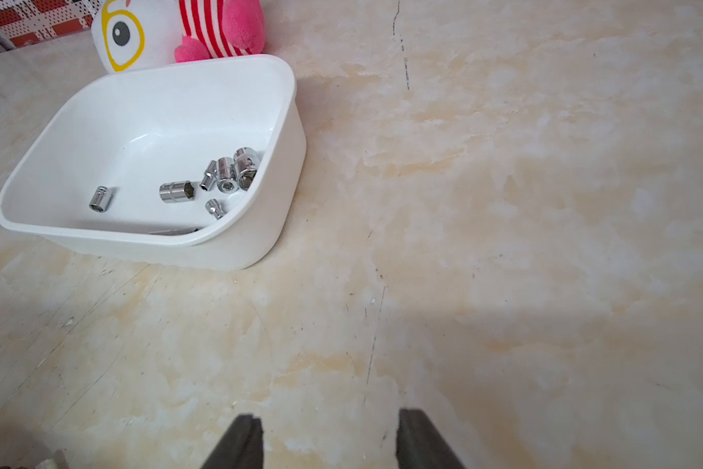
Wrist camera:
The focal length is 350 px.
### How far would the fingers have to move in a straight line to touch the storage box at pixel (x=235, y=252)?
6.3 in

